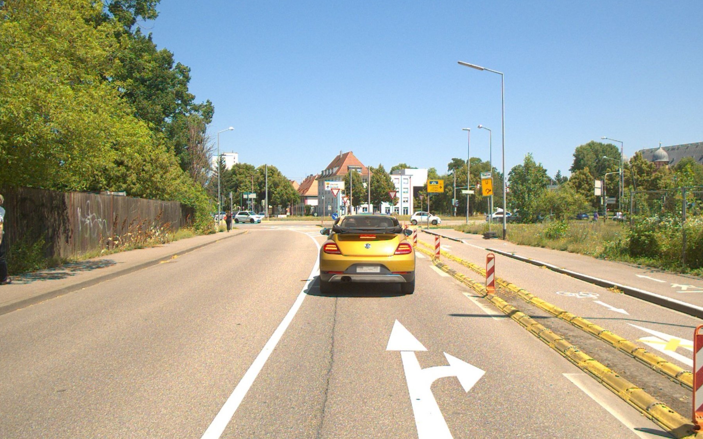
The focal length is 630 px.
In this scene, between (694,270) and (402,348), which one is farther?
(694,270)

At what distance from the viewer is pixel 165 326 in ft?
28.5

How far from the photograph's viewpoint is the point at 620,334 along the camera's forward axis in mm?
8038

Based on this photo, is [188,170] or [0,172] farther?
[188,170]

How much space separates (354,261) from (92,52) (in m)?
9.40

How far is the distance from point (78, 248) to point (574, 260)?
608 inches

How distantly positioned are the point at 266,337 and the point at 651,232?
1330 cm

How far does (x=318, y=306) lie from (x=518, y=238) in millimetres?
22226

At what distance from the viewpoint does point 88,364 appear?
6.58 metres

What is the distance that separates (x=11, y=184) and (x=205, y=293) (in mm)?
6065

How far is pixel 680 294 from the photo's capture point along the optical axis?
11.0 m

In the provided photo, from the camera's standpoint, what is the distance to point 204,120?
54.9 meters

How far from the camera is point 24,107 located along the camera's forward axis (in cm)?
1285

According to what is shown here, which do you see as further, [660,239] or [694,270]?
[660,239]

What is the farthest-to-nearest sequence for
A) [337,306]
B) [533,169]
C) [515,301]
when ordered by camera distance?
[533,169] > [515,301] > [337,306]

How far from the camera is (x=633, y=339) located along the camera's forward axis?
25.3 ft

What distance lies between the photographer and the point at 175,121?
158 ft

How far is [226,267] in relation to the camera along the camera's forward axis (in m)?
18.0

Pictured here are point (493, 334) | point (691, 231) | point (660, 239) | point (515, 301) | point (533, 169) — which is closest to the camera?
point (493, 334)

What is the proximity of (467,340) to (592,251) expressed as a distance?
14707mm

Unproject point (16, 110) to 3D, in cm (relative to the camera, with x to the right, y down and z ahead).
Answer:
(-594, -184, 1133)

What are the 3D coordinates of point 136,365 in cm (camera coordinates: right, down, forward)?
(-220, 142, 652)

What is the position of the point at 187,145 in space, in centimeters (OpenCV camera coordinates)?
(-1276, -550, 4932)
